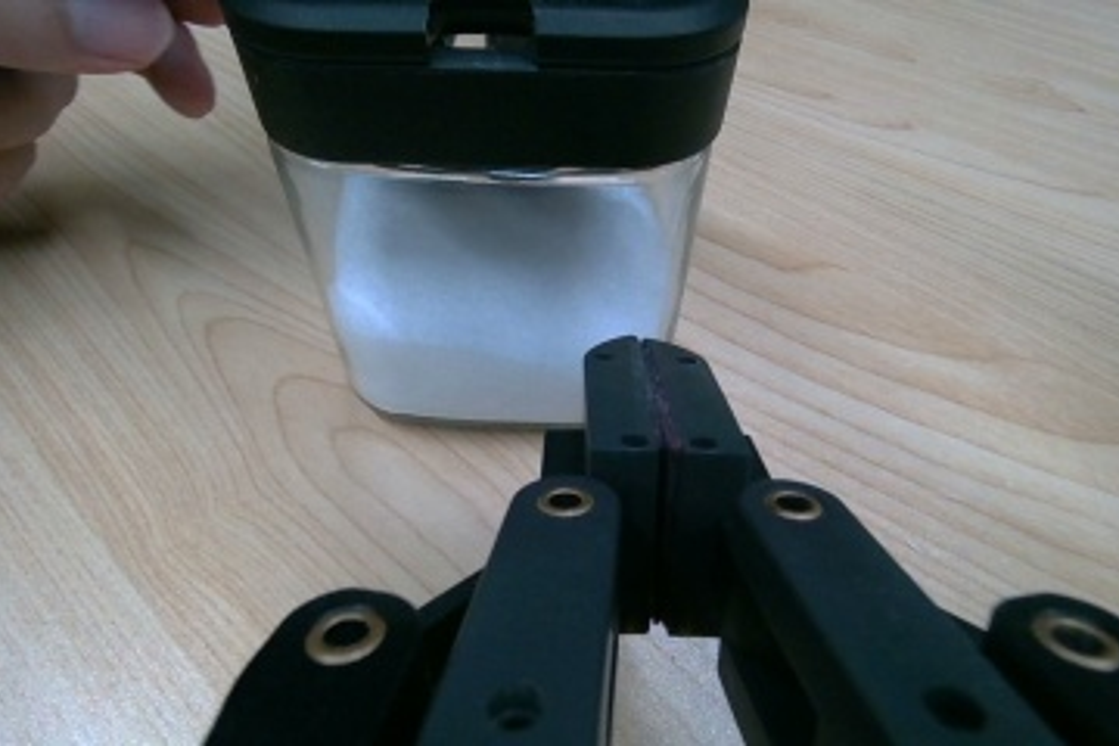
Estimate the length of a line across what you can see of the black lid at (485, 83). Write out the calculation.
Actual size: about 6.6 cm
Endpoints: (250, 83), (728, 83)
Size in pixels = 728 - 250 = 478 px
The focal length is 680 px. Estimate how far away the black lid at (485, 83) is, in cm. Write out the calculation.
Depth = focal length * actual size / size in pixels = 680 * 6.6 / 478 = 9.4 cm
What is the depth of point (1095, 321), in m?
0.18
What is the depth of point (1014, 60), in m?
0.29
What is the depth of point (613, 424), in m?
0.08
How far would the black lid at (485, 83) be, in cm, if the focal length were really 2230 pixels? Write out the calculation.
Depth = focal length * actual size / size in pixels = 2230 * 6.6 / 478 = 30.8 cm
